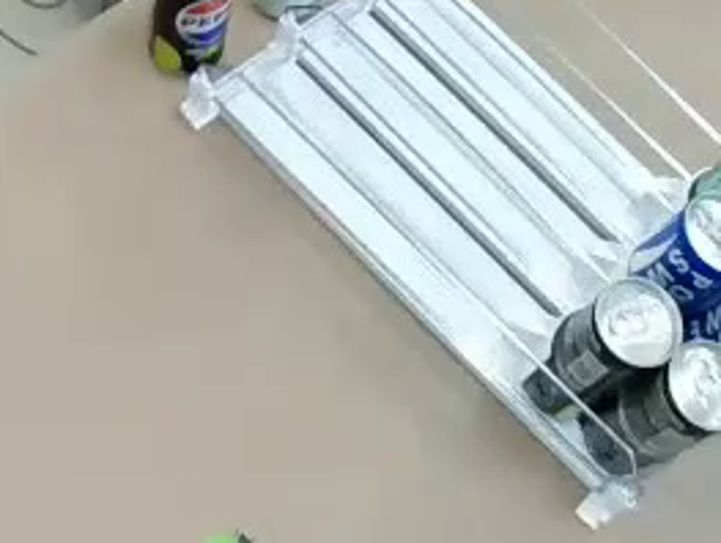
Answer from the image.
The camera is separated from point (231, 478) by 56.1 cm.
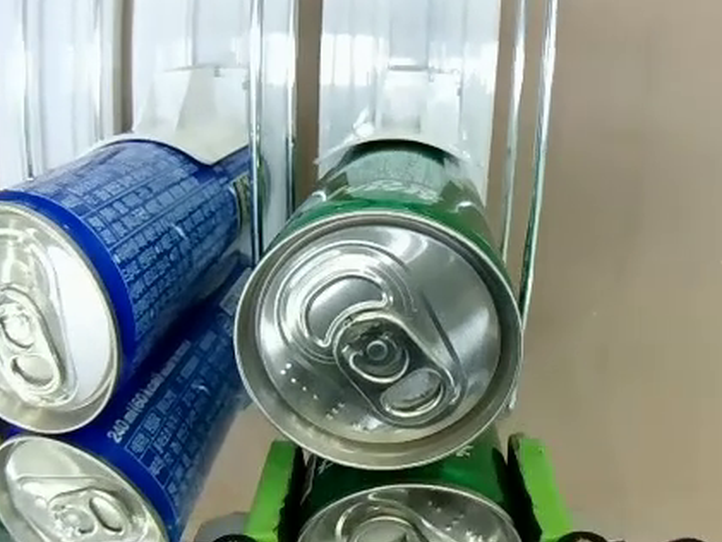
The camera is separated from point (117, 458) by 13.0 cm.
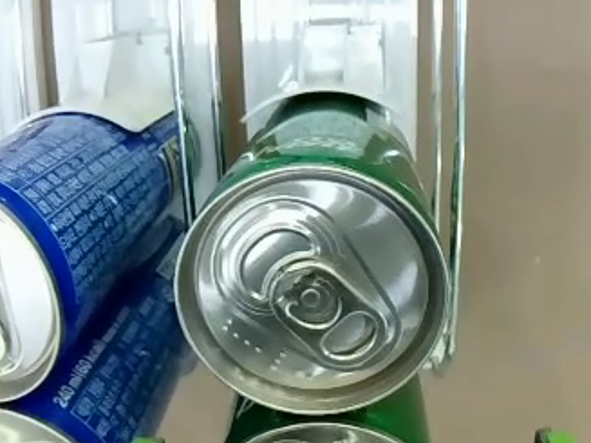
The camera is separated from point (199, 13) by 23.6 cm.
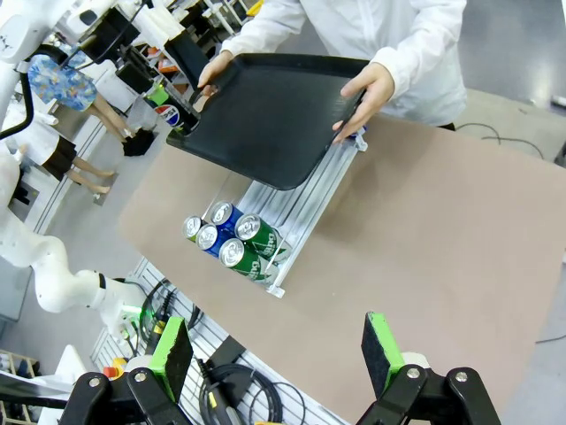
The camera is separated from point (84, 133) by 363.4 cm.
